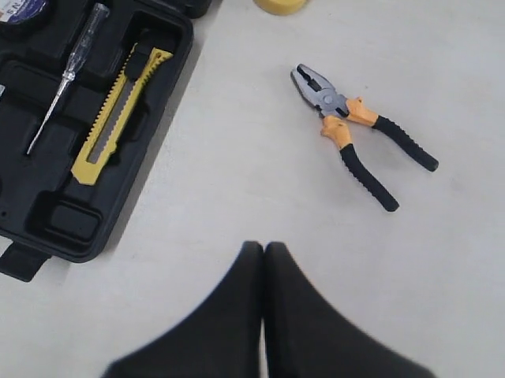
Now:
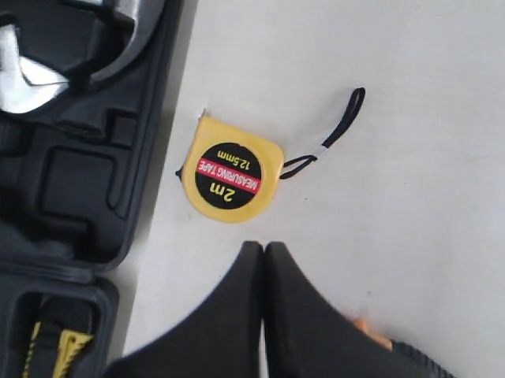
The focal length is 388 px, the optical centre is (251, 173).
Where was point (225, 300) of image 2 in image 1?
on the gripper
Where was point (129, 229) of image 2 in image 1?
out of view
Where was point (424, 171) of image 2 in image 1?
[417, 11]
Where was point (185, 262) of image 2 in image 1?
[240, 37]
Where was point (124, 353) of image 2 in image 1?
[186, 89]
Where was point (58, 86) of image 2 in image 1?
out of view
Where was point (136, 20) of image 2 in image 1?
out of view
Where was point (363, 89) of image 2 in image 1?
out of view
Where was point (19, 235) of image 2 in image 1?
out of view
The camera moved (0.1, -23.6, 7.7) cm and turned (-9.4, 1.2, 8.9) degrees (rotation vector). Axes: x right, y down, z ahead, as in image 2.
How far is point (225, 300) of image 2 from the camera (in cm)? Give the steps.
Same point in image 1: it moves with the camera, so can't triangulate
Depth by eye ≈ 8.1 cm
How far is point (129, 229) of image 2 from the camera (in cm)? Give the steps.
Same point in image 1: out of view, so can't triangulate
Depth by eye ≈ 23.4 cm
